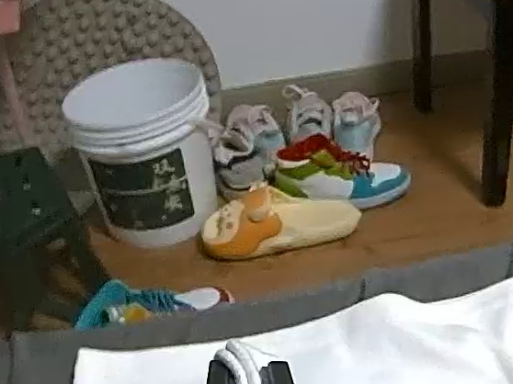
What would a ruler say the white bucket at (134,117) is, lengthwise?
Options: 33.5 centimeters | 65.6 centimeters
33.5 centimeters
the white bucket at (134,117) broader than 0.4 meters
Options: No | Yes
No
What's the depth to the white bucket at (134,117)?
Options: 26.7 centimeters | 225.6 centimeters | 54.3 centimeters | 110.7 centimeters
110.7 centimeters
